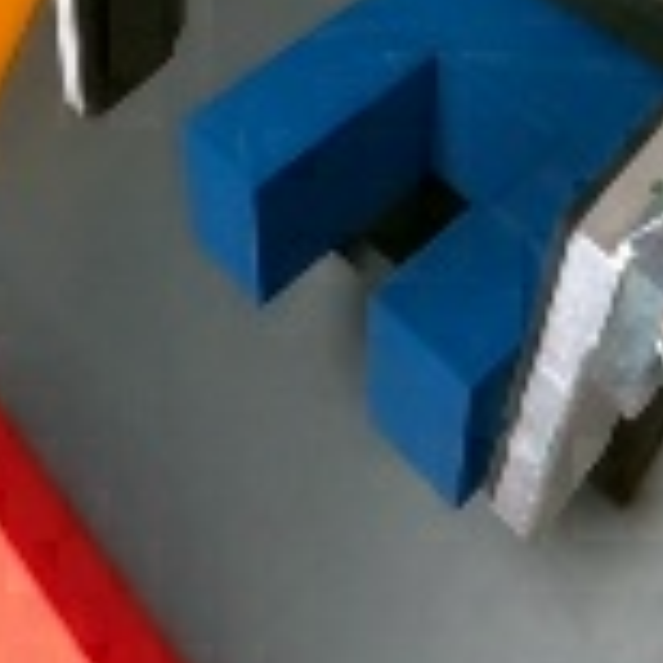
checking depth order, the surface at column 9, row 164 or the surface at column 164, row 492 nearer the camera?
the surface at column 164, row 492
